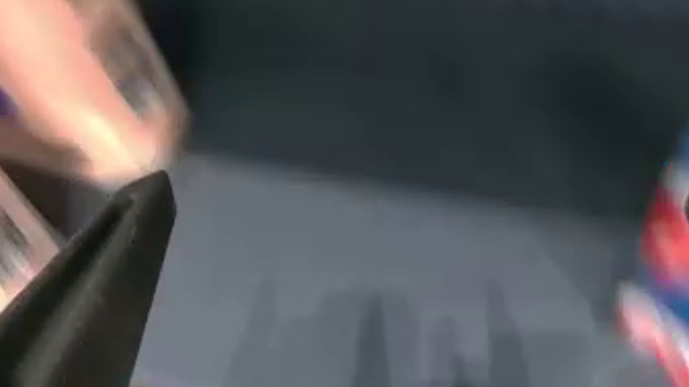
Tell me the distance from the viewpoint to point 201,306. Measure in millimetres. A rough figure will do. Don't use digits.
three hundred forty millimetres

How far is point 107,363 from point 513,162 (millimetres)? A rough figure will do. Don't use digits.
three hundred two millimetres

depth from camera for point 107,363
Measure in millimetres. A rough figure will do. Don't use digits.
ninety-five millimetres

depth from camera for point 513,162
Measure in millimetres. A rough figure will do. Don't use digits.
three hundred sixty-six millimetres

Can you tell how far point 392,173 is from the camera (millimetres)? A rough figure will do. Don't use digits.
three hundred seventy millimetres

